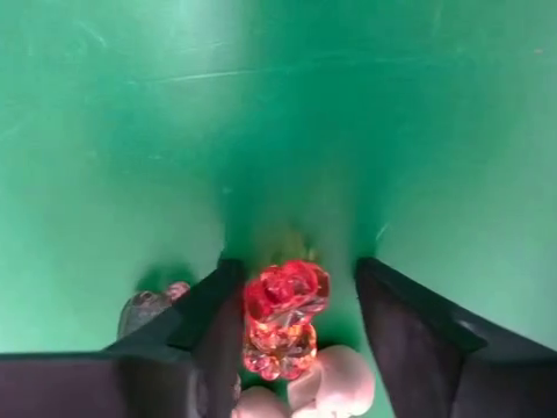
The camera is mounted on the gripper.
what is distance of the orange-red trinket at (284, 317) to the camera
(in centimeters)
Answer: 9.6
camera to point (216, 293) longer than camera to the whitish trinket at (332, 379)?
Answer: no
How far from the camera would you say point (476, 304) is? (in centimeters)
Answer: 11.9
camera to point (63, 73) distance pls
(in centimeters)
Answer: 8.4
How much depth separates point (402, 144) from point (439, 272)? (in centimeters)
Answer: 2.0
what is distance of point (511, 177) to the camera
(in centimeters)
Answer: 9.6
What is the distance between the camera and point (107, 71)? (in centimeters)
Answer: 8.4
